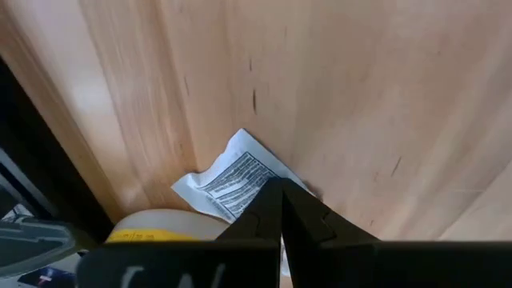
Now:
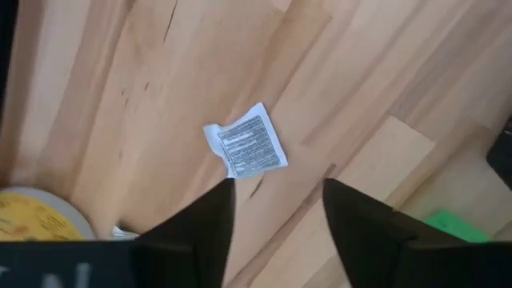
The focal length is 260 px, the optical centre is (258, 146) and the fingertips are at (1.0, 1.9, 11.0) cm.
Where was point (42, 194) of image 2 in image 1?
[165, 214]
